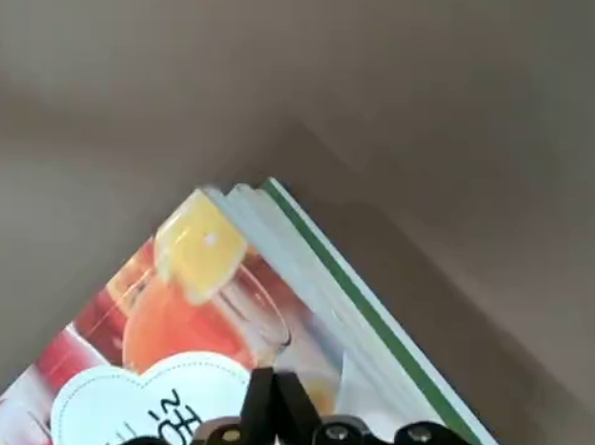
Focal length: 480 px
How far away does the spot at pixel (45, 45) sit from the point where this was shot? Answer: Approximately 0.257 m
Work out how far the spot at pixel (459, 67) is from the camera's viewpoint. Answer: Approximately 0.197 m
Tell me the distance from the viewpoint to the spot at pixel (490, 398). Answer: Approximately 0.192 m
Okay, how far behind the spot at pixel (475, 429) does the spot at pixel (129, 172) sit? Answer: Approximately 0.055 m
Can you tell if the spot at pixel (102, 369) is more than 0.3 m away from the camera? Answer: No
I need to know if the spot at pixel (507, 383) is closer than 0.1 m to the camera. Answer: No
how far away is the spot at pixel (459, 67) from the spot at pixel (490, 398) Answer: Approximately 0.135 m
